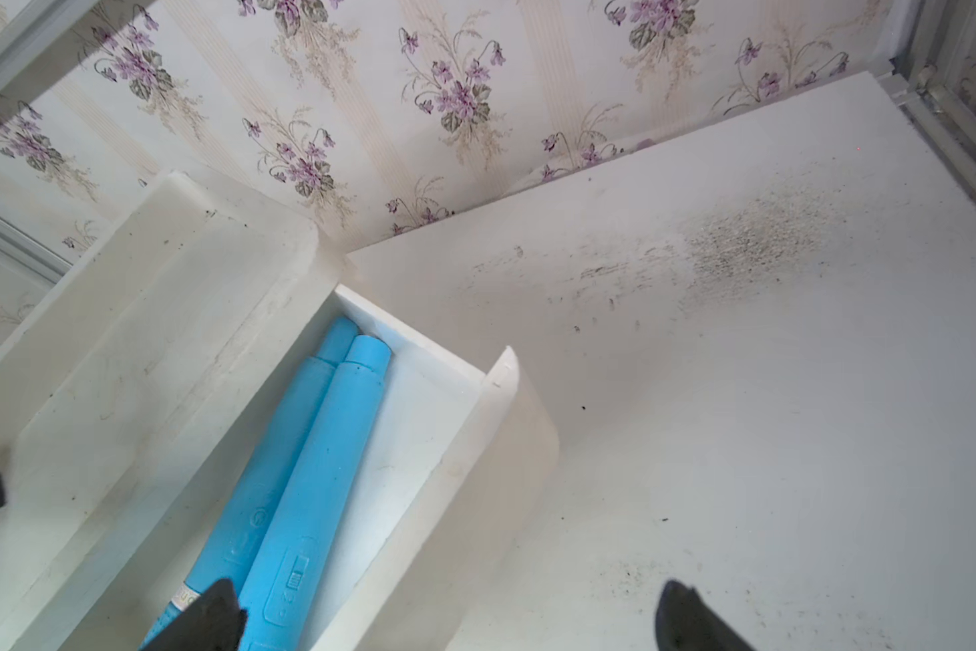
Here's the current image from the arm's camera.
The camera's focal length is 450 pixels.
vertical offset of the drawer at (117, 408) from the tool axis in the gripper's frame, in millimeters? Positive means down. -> 61
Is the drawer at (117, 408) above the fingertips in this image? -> yes
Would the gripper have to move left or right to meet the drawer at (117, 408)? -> left
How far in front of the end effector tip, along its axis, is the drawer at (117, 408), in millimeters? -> 163
